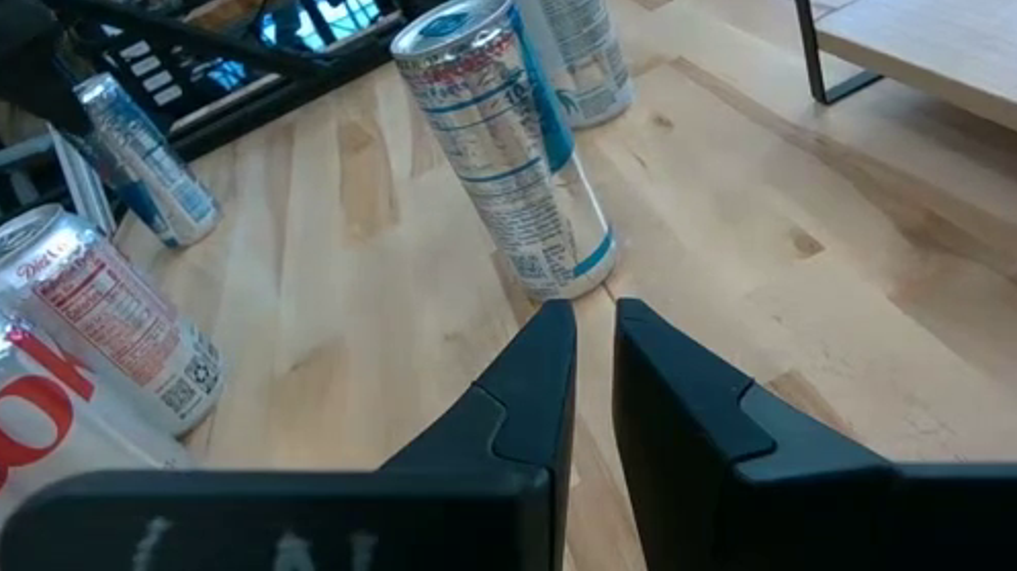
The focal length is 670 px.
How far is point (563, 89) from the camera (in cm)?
41.8
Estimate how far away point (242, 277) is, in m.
0.429
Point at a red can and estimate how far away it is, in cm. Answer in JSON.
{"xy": [7, 420], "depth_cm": 21.3}
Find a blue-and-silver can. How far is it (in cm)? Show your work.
Location: (140, 164)
Opposite edges: (111, 188), (165, 141)
Apparent size = sqrt((165 - 111)^2 + (188 - 141)^2) = 72 px
Actual size: about 5.3 cm
Distance = focal length * actual size / apparent size = 670 * 5.3 / 72 = 49.3 cm
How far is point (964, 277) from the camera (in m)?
0.232
